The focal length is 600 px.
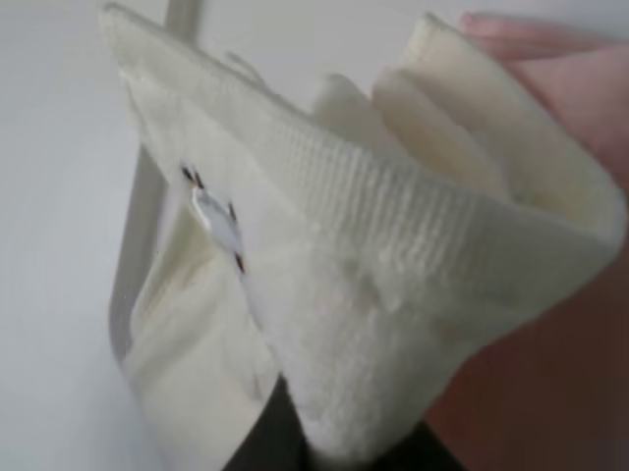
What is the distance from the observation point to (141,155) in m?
0.334

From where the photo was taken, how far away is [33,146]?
1.322ft

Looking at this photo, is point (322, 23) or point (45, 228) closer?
point (322, 23)

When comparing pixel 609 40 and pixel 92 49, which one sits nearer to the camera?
pixel 609 40

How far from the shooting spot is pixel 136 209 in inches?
13.31

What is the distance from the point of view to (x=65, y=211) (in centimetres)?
38.0

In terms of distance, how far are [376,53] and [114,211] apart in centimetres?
18.6

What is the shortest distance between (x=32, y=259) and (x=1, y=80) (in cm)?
13.1

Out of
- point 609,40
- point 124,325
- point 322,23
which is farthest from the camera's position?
point 124,325

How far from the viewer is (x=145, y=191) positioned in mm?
334

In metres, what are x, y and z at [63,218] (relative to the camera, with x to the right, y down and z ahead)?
(-0.160, -0.012, 0.382)

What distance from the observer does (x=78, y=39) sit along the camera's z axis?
0.369 meters

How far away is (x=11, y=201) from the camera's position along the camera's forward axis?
0.422 metres

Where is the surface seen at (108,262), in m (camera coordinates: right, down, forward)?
(-0.122, 0.015, 0.354)

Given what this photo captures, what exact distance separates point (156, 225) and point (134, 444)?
12.6cm

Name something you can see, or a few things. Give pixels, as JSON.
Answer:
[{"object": "cream towel", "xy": [393, 276]}]

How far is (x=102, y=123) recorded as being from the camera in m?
0.355

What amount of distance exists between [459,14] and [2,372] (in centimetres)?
39.1
